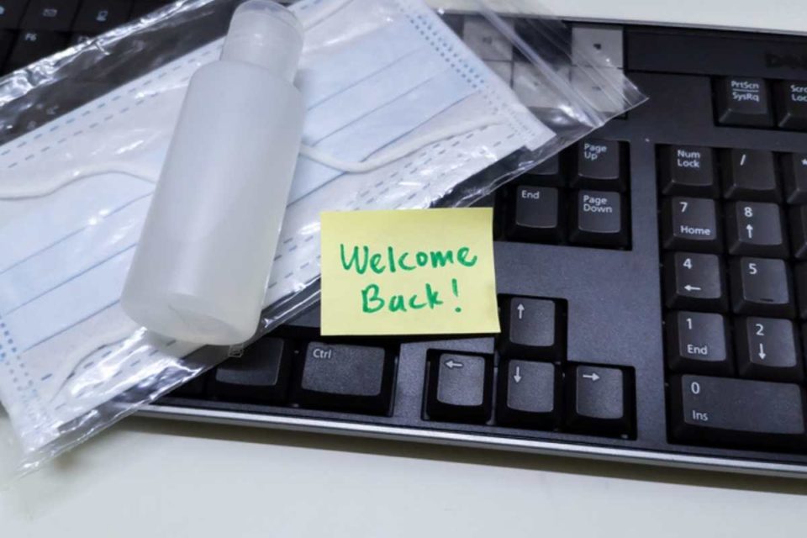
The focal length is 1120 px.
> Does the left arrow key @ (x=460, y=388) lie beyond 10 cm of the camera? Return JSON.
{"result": true}
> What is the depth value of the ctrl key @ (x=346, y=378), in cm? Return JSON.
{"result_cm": 31.6}
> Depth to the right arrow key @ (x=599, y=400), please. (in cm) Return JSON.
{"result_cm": 31.4}
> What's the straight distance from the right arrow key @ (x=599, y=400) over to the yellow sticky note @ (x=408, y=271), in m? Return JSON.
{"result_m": 0.068}
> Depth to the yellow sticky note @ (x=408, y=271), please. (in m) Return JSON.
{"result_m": 0.335}
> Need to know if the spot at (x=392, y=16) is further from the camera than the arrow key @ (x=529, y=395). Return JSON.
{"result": true}
